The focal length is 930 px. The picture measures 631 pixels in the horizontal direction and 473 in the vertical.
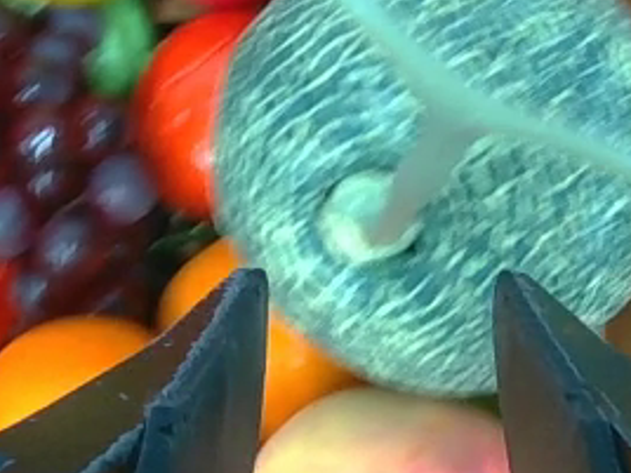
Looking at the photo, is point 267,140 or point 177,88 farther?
point 177,88

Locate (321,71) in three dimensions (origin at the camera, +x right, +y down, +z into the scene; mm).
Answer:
(1, -37, 203)

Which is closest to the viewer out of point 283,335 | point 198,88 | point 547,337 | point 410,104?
point 547,337

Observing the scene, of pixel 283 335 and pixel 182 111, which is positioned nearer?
pixel 283 335

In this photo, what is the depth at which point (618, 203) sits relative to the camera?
0.680 feet

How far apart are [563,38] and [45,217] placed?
0.16 m

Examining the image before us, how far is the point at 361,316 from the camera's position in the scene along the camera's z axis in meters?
0.21

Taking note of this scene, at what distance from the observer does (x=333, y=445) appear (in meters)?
0.23

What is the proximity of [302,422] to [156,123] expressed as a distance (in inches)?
4.41

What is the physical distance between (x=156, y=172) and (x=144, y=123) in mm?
17

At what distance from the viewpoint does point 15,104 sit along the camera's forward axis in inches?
10.70

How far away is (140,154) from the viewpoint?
30.2 centimetres

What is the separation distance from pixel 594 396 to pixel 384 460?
0.14m

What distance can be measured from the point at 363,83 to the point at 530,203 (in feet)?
0.15

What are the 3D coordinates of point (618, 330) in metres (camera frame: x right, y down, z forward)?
(0.092, 0.029, 0.276)

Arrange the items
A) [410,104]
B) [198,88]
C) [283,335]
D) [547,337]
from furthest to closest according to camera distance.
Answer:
1. [198,88]
2. [283,335]
3. [410,104]
4. [547,337]

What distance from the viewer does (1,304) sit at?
30.0 centimetres

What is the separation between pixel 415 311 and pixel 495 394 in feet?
0.19

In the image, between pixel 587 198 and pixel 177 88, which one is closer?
pixel 587 198

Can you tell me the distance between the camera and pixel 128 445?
0.274 feet

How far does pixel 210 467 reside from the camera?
0.11 meters

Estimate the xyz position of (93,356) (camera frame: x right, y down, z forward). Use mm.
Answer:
(-58, 31, 249)

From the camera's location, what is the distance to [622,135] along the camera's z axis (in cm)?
20.1
